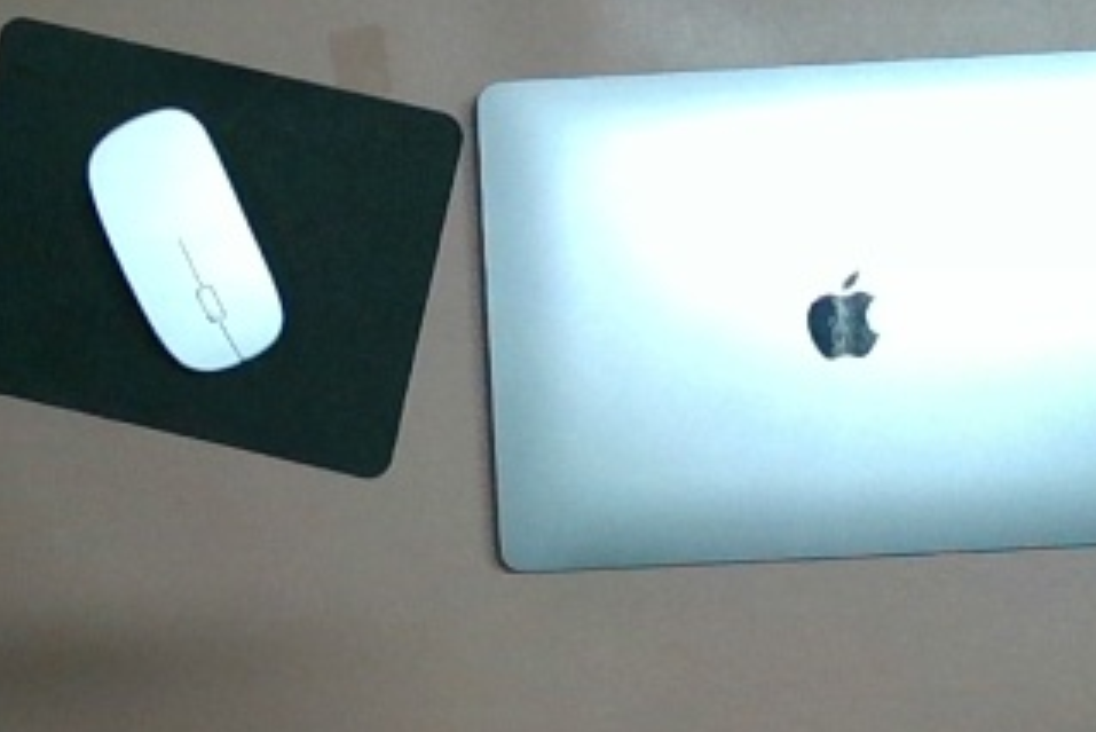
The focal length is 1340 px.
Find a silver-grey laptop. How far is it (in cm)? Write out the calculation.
Location: (822, 311)
Edges: (832, 65), (857, 556)
Size in pixels = sqrt((857 - 832)^2 + (556 - 65)^2) = 492 px
Physical size ≈ 21.1 cm
Distance = focal length * physical size / size in pixels = 1340 * 21.1 / 492 = 57.5 cm
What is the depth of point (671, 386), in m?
0.582
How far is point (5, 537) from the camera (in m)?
0.608
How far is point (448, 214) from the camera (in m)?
0.582
